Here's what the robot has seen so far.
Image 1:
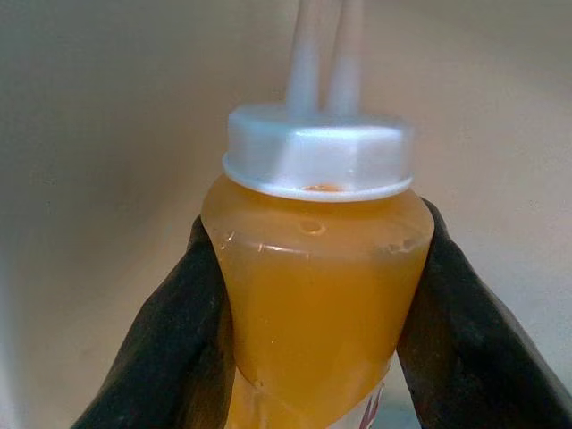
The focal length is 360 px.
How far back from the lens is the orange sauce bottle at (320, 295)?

about 6.1 centimeters

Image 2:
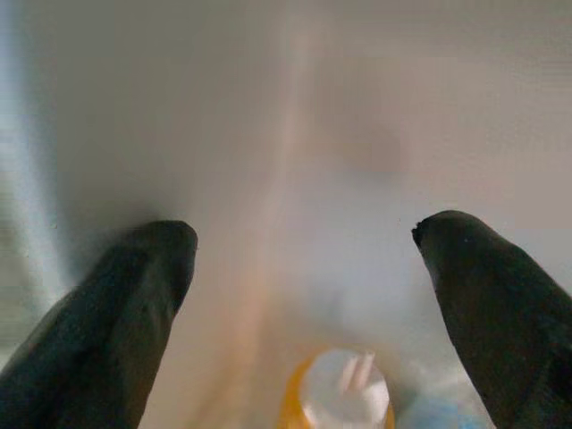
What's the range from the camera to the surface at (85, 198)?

about 7.0 centimeters

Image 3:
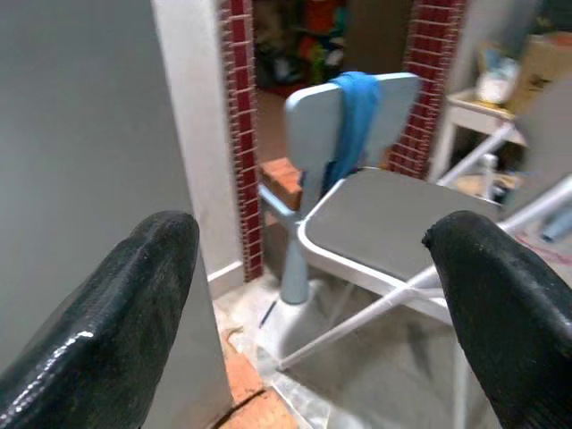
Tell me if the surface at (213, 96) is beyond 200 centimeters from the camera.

no

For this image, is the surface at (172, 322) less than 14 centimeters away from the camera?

yes

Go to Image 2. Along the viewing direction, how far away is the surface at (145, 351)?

about 6.9 centimeters

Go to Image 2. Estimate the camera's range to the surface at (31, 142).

about 6.2 centimeters

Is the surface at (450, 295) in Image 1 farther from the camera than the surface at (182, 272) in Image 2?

no

